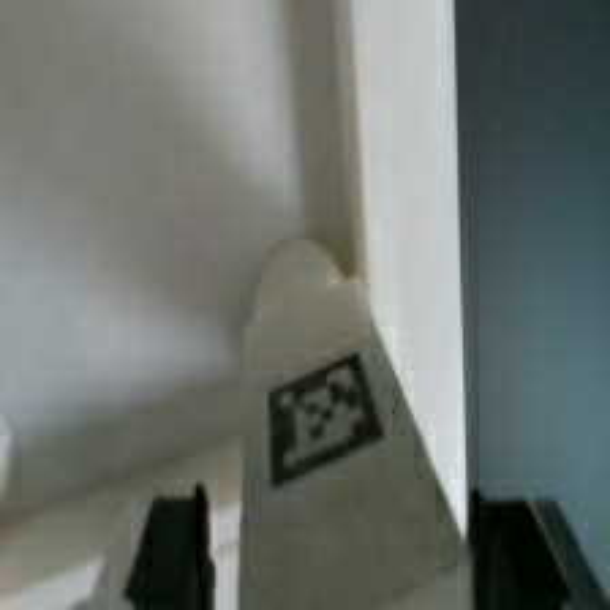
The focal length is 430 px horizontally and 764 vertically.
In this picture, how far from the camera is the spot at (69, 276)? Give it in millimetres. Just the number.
135
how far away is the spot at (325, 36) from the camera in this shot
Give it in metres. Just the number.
0.133
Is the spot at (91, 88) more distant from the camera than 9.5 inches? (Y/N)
N
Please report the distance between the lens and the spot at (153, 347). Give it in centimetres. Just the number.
14.2
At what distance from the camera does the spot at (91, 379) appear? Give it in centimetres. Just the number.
14.1
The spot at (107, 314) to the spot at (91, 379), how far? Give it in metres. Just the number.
0.014
